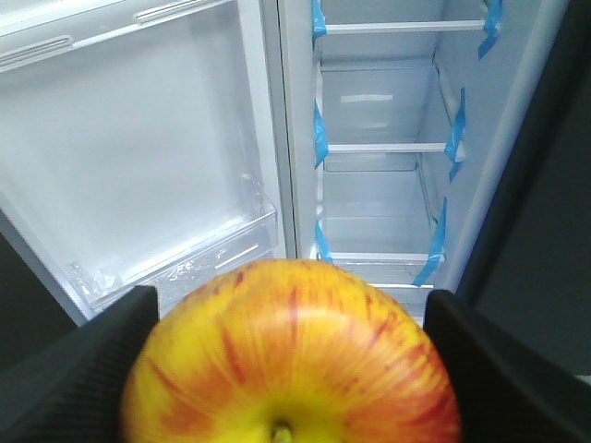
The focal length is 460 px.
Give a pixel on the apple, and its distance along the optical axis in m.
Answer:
(291, 361), 0.086 m

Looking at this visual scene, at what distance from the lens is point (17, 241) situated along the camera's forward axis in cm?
52.8

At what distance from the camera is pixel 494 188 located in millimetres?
813

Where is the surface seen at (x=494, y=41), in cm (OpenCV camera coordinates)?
(32.2, -26.8, 74.0)

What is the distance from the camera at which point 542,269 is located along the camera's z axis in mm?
856

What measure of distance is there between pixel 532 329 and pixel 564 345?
4.67 inches

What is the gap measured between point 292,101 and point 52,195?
0.336m

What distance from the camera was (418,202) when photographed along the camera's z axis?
124.3 centimetres

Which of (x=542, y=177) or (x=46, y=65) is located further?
(x=542, y=177)

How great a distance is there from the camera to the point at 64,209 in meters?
0.542

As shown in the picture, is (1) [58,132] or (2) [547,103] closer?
(1) [58,132]

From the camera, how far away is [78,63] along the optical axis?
451 millimetres

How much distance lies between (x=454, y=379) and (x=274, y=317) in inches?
1.63

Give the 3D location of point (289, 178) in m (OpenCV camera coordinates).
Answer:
(-0.008, -0.046, 0.734)

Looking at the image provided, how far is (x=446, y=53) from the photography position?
3.381 ft

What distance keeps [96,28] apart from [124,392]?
1.206 feet

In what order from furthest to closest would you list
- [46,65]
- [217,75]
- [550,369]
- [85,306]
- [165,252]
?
[165,252] → [85,306] → [217,75] → [46,65] → [550,369]

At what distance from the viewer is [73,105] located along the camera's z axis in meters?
0.475
